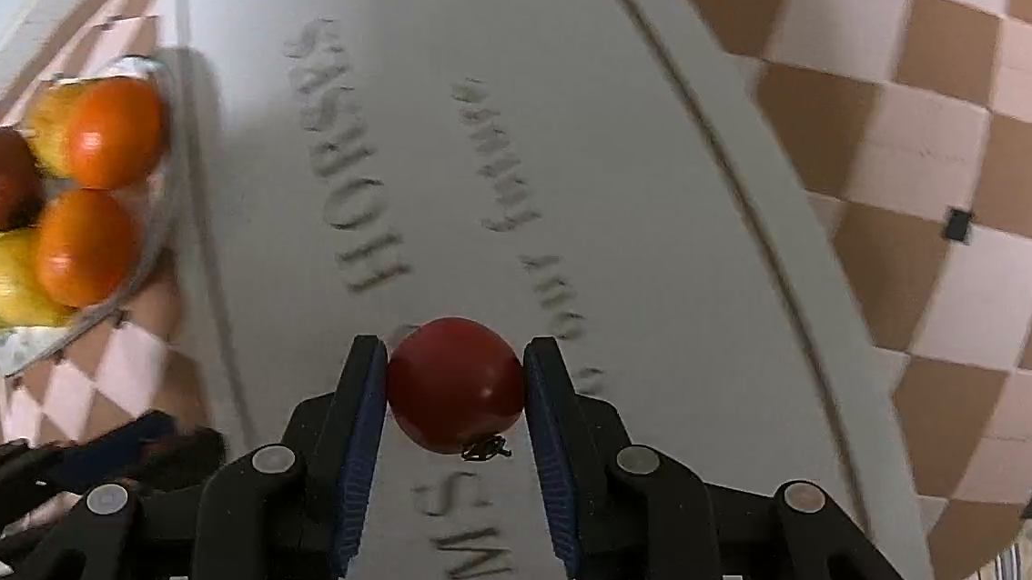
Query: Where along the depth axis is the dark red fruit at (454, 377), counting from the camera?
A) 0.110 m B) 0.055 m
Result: A)
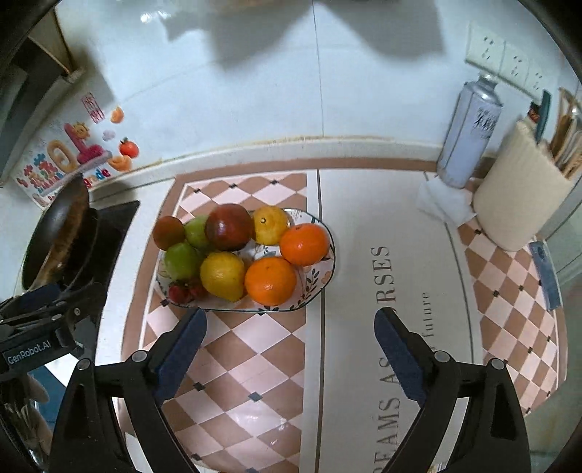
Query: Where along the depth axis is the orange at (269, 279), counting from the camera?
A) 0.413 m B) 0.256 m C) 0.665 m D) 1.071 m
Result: B)
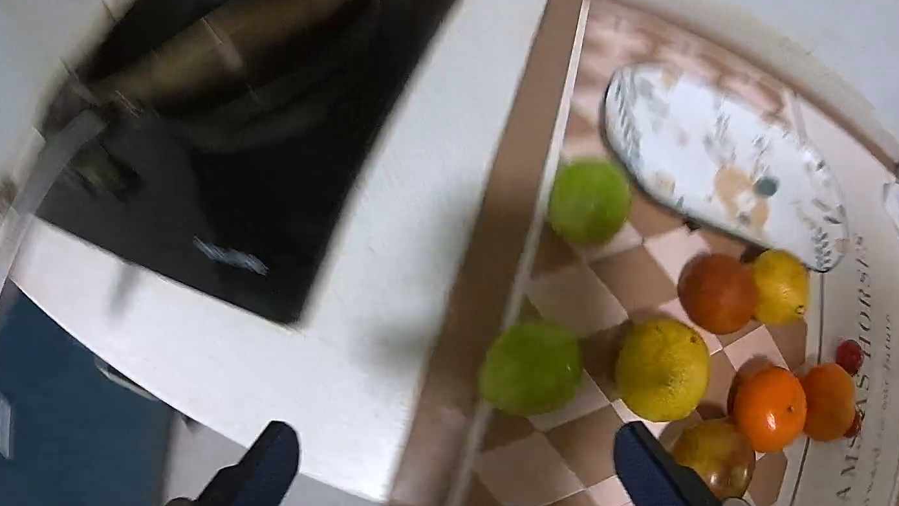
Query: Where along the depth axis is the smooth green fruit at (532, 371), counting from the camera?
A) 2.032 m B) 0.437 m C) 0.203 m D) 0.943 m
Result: C)
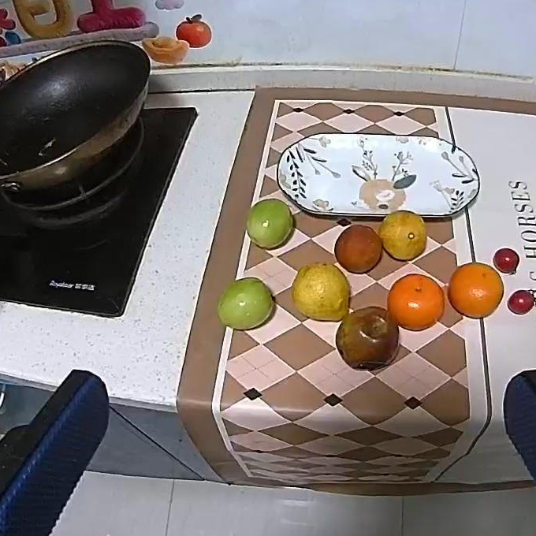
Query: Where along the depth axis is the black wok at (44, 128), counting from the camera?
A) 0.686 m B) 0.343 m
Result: A)
